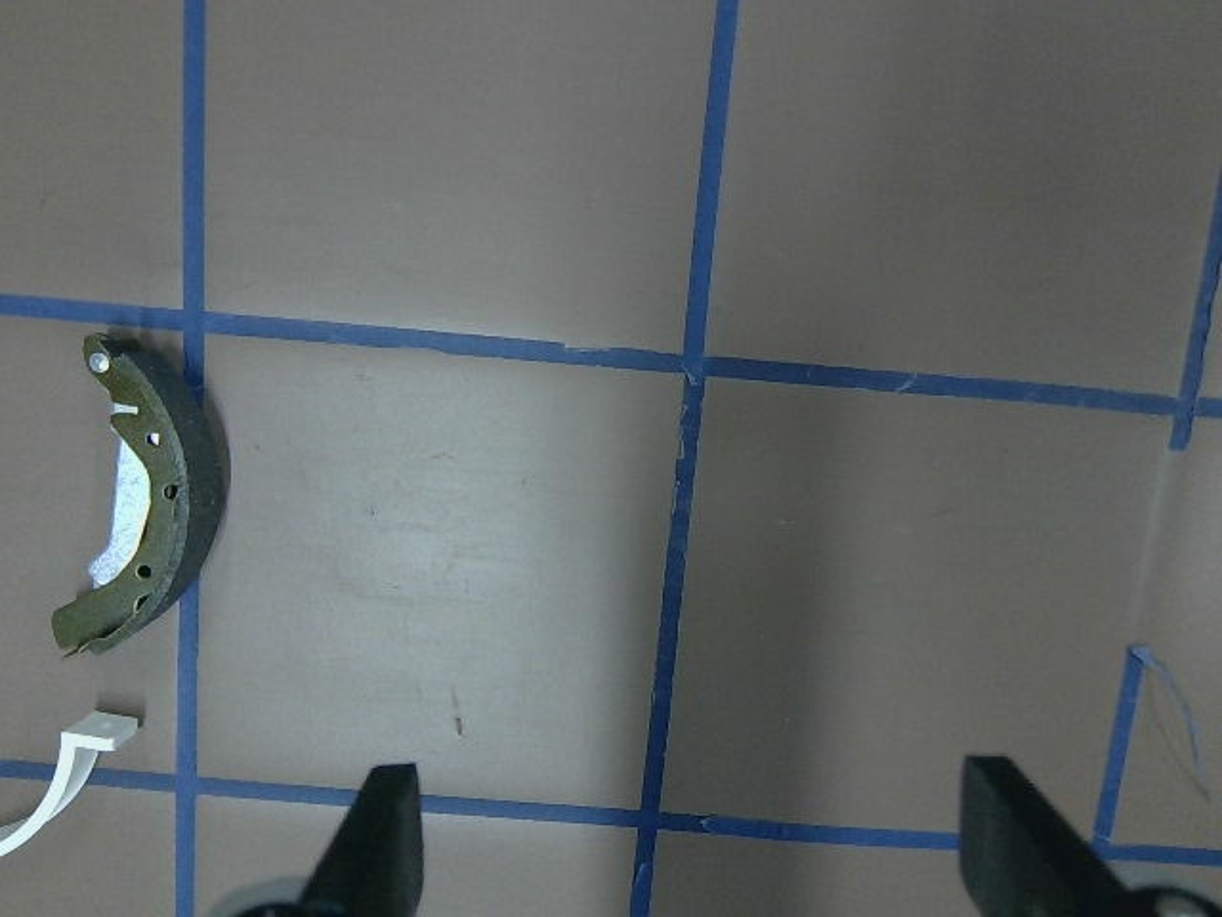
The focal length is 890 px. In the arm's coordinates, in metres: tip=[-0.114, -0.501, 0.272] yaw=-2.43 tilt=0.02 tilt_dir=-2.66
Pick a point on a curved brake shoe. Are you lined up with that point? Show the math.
Curved brake shoe: at (167, 482)
Going straight down, the gripper lands at: (635, 512)
Error right in the picture ≈ -0.219 m
Error up in the picture ≈ 0.022 m
Picture right, in the arm's axes = (cos(yaw), sin(yaw)) = (cos(-2.43), sin(-2.43)) = (-0.757, -0.653)
Picture up, in the arm's axes = (-sin(yaw), cos(yaw)) = (0.653, -0.757)
Move = error right × picture right + error up × picture up = -0.219 × (-0.757, -0.653) + 0.022 × (0.653, -0.757) = (0.180, 0.126) m
Target = tip + move = (-0.114, -0.501) + (0.180, 0.126) = (0.066, -0.375) m
Distance to move = √(0.180² + 0.126²) = 0.220 m
Lined up (within 0.02 m)? 0.220 ≥ 0.02, so no
